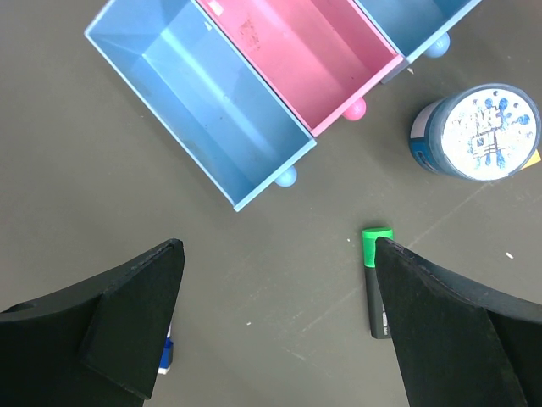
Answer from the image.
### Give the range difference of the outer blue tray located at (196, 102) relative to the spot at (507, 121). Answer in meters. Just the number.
0.084

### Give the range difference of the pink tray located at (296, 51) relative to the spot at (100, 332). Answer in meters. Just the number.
0.200

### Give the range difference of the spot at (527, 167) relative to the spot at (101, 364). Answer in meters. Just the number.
0.198

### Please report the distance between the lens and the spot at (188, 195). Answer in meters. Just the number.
0.316

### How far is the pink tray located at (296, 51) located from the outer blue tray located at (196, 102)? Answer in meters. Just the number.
0.099

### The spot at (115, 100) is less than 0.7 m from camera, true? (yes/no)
yes

